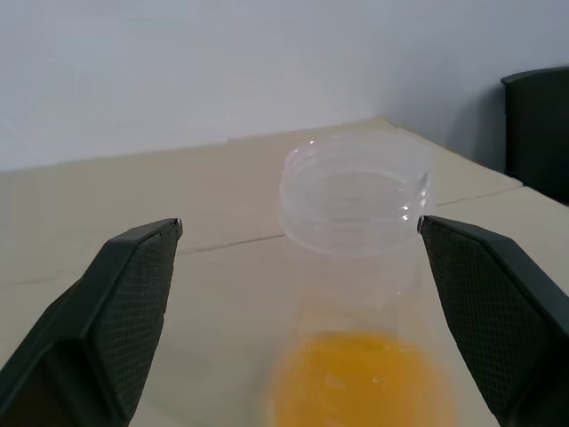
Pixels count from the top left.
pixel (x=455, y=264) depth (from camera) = 0.083 metres
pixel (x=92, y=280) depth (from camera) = 0.064 metres
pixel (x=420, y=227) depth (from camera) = 0.106 metres
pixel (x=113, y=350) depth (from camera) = 0.061 metres
